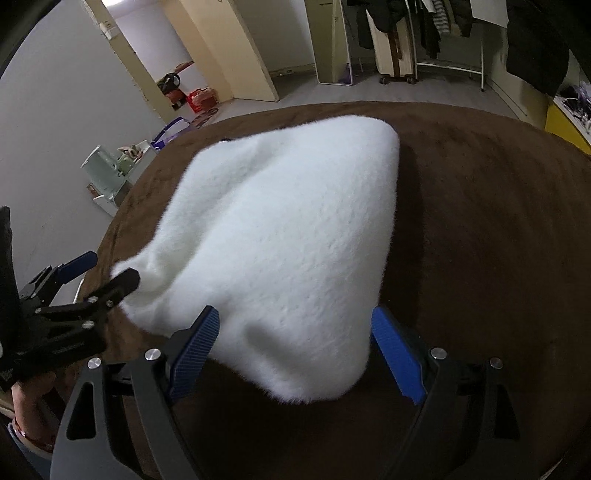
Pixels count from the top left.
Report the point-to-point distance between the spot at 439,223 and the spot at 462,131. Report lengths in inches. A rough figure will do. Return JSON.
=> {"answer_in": 8}
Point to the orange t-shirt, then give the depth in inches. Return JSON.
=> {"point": null, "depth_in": null}
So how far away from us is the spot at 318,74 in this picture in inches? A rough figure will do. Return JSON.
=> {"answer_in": 56}
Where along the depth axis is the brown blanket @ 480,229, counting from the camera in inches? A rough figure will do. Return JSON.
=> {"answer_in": 7}
